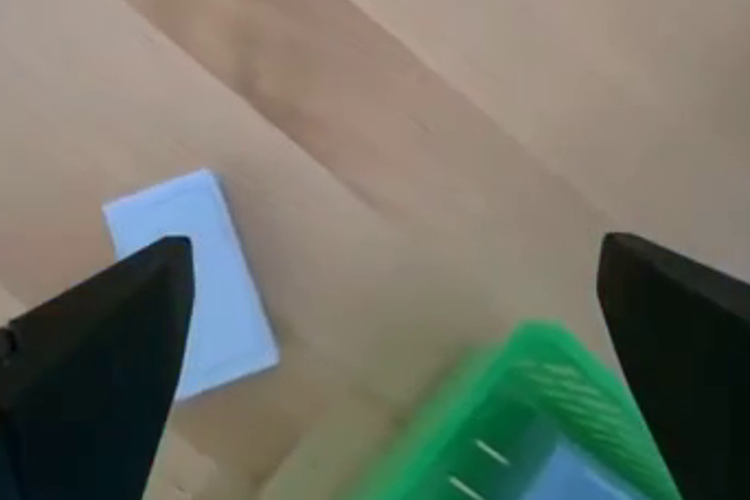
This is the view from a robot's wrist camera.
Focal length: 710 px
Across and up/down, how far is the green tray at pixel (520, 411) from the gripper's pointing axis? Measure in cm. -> 4.6 cm right, 10.0 cm down
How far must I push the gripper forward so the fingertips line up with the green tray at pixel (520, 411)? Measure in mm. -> 82 mm
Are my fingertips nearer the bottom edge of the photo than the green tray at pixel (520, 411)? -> no
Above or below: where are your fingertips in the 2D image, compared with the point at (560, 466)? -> above
